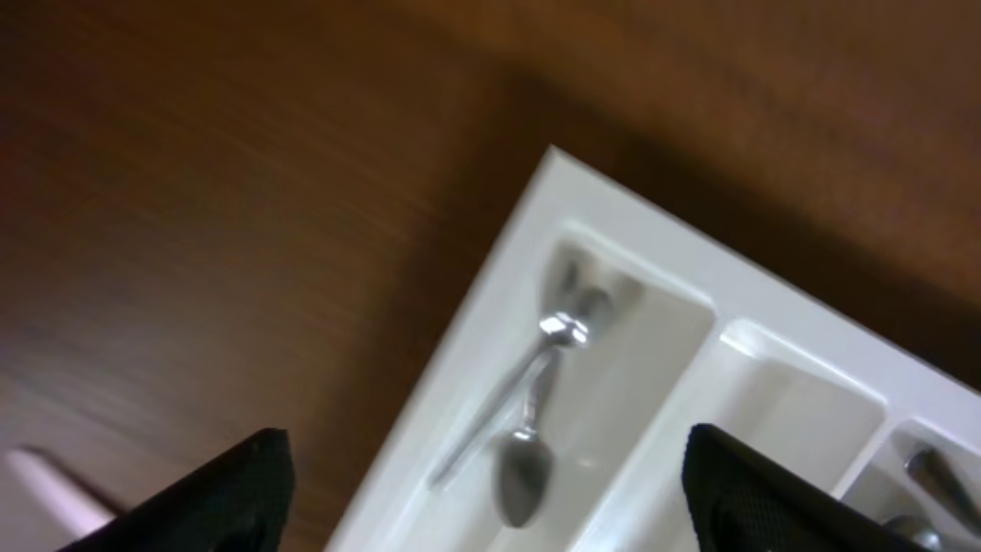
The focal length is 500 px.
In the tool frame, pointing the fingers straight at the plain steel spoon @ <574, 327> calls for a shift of 42 mm to the right and 63 mm down.
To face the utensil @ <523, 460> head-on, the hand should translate 17 mm to the right and 131 mm down.
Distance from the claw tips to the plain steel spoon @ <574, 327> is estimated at 166 mm.
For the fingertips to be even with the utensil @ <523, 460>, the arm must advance 123 mm.
